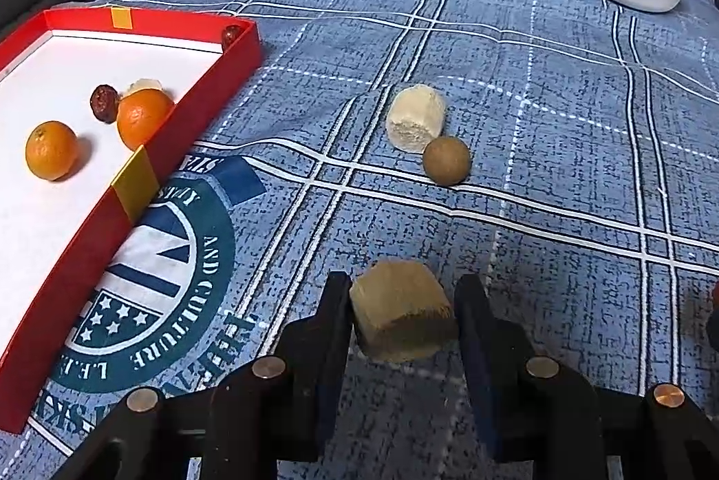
[INFO] viewer distance to the dark brown round fruit near x=103, y=99: 8.0 in
[INFO] distance camera to the small brown round fruit near x=447, y=161: 7.0 in
[INFO] estimated width of the small brown round fruit near x=447, y=161: 0.8 in
